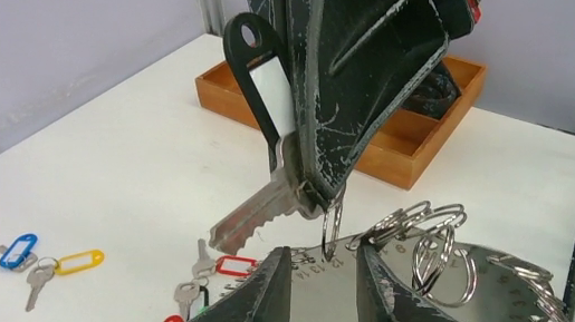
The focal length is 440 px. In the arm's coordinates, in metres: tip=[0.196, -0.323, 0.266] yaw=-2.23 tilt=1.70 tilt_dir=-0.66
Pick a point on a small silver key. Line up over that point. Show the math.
Small silver key: pixel (187, 293)
Spot straight below the gripper: (322, 254)
Error right in the picture ≈ -0.142 m
Error up in the picture ≈ 0.153 m (measured parallel to the ground, though from here the point appears below the landing spot)
Picture right, in the arm's axes = (cos(yaw), sin(yaw)) = (cos(-2.23), sin(-2.23)) = (-0.612, -0.790)
Picture up, in the arm's axes = (-sin(yaw), cos(yaw)) = (0.790, -0.612)
Move = error right · picture right + error up · picture up = -0.142 · (-0.612, -0.790) + 0.153 · (0.790, -0.612) = (0.208, 0.019) m
Target = tip + move = (0.196, -0.323) + (0.208, 0.019) = (0.404, -0.304) m
Distance to move = √(0.208² + 0.019²) = 0.209 m
Already lined up (within 0.02 m)? 0.209 ≥ 0.02, so no
